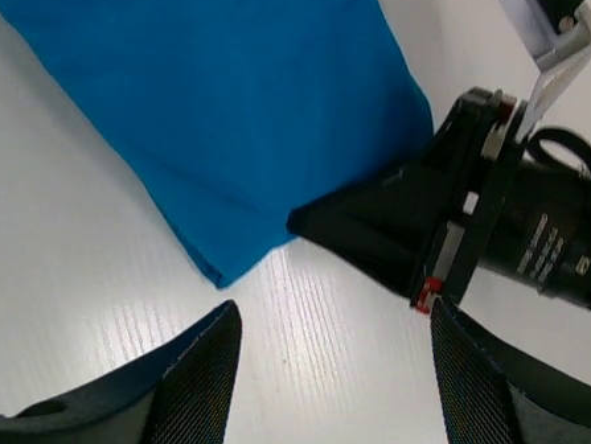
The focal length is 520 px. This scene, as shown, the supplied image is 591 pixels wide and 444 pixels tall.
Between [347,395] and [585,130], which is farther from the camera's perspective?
[585,130]

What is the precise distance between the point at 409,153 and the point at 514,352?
0.213 meters

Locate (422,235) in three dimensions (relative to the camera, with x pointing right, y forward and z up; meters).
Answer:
(0.061, 0.243, -0.007)

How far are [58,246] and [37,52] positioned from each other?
0.285 ft

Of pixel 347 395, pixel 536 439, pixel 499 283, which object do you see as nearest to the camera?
pixel 536 439

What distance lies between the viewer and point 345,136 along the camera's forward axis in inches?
11.45

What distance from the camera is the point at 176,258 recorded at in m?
0.269

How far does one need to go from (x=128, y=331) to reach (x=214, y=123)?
112mm

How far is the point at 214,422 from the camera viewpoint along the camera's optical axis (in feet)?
0.385

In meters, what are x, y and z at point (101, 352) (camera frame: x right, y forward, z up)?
(-0.095, 0.257, -0.064)

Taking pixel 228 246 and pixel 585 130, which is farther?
pixel 585 130

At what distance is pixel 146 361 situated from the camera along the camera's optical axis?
10.0 cm

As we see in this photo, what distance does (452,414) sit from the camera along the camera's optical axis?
118mm

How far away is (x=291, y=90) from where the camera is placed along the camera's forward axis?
0.919 feet

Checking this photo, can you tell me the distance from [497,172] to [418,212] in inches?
1.77

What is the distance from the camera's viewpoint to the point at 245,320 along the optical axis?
285 mm

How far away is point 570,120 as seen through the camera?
14.94 inches

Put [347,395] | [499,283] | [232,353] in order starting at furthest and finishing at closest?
[499,283], [347,395], [232,353]

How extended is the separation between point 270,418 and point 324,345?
5.2cm

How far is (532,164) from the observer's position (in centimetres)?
21.5

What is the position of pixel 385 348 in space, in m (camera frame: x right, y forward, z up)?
(0.057, 0.322, -0.081)

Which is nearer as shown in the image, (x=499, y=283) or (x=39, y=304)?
(x=39, y=304)

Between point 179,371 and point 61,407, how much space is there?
0.86 inches
